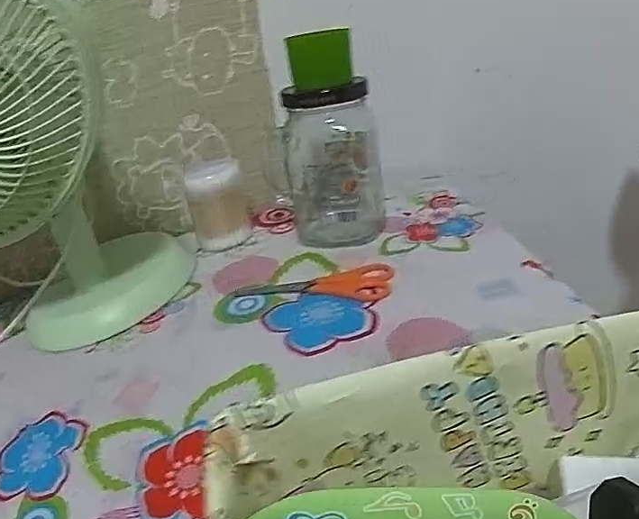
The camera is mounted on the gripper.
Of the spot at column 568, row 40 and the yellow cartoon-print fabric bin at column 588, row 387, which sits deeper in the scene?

Farther: the spot at column 568, row 40

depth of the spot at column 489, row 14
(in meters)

About 0.569 meters.

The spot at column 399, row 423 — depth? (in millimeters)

That's 177 millimeters.

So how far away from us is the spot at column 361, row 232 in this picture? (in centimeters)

Estimated at 47.9 centimeters.

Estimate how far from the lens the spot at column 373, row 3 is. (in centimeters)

The camera is 54.5 centimeters from the spot at column 373, row 3.

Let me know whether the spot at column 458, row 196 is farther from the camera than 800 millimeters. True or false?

false

